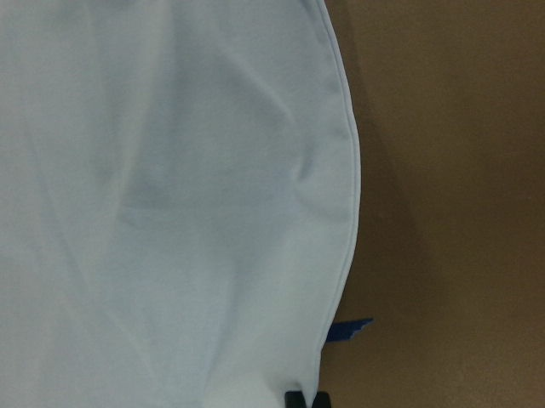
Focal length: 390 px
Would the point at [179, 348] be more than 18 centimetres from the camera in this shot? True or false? True
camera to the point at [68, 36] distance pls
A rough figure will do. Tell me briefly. Approximately 24 centimetres.
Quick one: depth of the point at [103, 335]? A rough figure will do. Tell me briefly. Maybe 23 centimetres.
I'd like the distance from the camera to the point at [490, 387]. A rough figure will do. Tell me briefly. About 20 centimetres from the camera.
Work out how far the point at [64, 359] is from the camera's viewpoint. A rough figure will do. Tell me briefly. Estimated at 23 centimetres.
